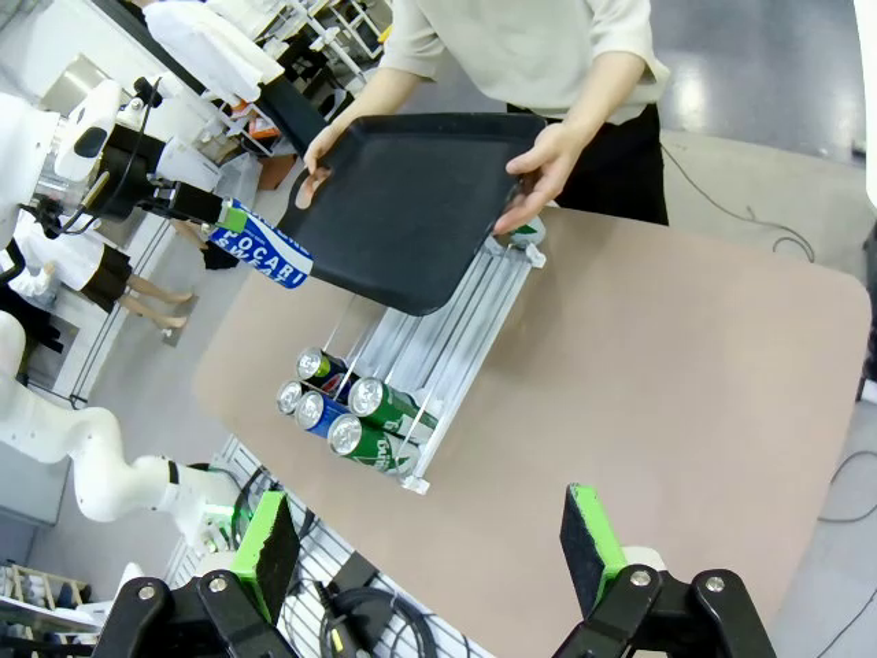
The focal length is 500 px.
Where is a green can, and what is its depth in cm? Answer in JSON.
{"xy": [358, 442], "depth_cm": 56.7}
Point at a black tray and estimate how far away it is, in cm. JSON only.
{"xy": [415, 195], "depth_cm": 63.7}
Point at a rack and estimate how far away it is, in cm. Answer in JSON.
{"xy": [430, 357], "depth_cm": 73.7}
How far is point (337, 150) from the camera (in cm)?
77.1
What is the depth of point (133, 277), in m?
2.714
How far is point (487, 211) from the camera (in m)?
0.550
